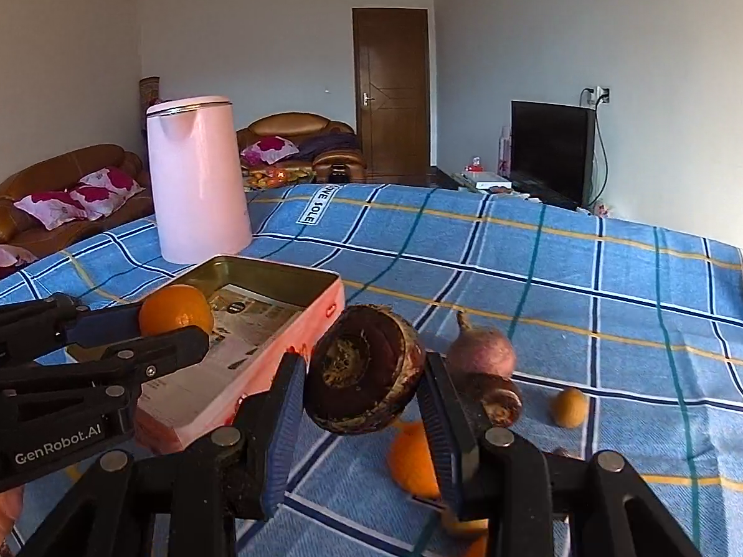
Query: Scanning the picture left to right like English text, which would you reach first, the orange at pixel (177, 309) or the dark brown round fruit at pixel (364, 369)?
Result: the orange
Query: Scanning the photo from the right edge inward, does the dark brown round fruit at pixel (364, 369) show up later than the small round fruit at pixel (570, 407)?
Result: yes
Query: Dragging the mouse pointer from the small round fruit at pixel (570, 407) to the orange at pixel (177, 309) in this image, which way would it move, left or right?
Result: left
